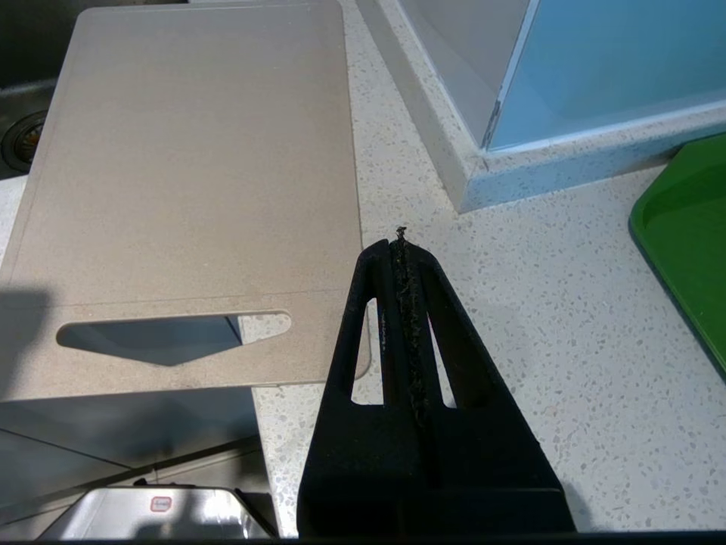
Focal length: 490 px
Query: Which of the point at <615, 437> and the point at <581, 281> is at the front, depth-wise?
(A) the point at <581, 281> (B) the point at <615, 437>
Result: B
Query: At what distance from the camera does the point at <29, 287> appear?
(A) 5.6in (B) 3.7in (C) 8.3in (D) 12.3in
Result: D
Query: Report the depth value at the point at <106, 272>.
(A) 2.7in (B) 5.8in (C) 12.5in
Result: C
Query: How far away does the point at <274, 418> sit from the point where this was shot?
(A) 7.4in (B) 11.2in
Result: B
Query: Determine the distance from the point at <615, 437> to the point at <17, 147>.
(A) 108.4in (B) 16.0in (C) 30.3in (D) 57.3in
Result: C
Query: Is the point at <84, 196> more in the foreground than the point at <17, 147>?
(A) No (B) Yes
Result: B
